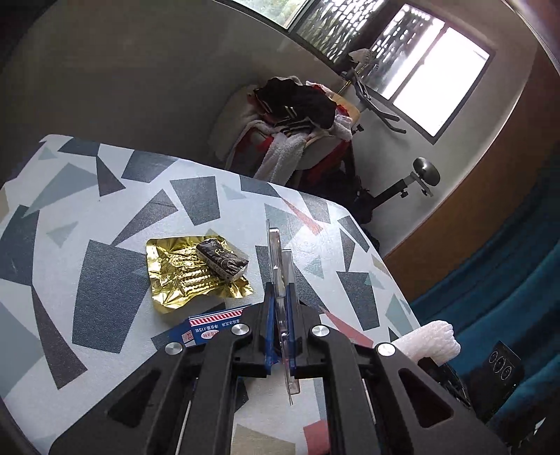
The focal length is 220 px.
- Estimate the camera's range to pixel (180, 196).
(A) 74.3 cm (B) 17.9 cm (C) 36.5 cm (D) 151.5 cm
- (C) 36.5 cm
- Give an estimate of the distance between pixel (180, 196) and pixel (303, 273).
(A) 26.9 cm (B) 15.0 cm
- (A) 26.9 cm
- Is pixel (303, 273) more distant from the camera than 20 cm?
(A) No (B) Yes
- (B) Yes
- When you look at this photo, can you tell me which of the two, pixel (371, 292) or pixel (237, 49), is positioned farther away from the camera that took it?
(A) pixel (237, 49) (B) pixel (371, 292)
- (A) pixel (237, 49)
